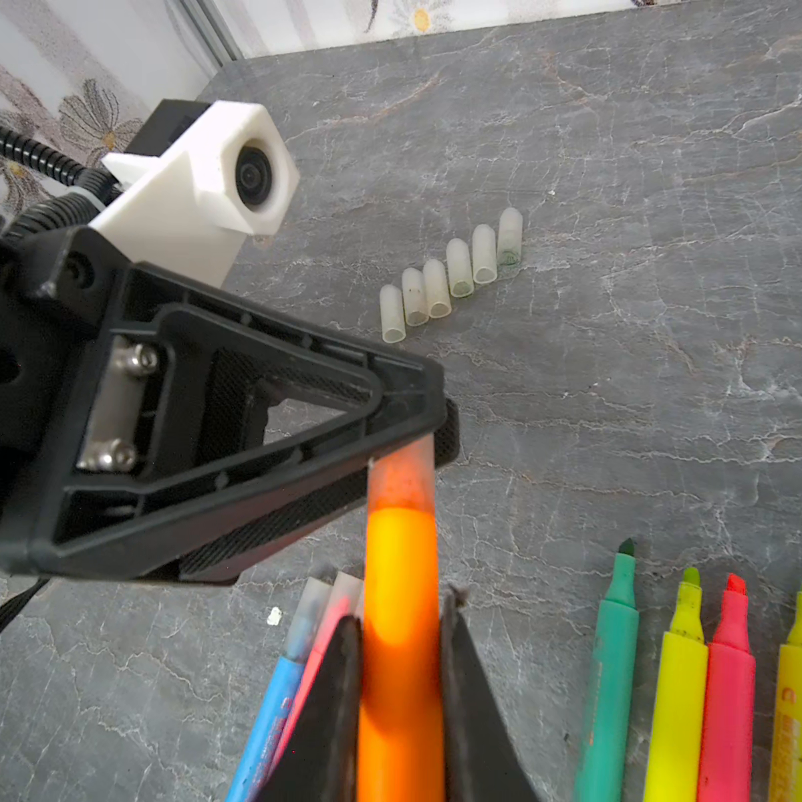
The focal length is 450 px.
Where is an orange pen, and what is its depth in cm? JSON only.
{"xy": [399, 589], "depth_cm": 8.7}
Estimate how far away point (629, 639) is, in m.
0.18
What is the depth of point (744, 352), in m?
0.22
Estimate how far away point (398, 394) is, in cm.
10.2
